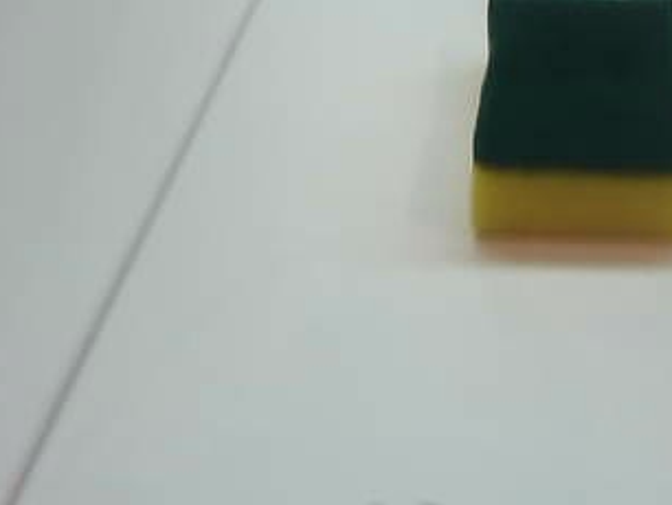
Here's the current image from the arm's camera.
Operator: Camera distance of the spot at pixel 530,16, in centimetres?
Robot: approximately 34.6 centimetres
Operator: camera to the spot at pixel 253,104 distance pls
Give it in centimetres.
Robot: approximately 37.9 centimetres
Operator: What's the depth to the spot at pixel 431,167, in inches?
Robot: approximately 13.3 inches
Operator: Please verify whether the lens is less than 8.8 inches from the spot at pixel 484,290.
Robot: no
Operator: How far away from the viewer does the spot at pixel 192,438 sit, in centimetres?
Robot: approximately 27.3 centimetres
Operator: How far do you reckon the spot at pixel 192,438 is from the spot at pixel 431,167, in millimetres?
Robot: approximately 121 millimetres
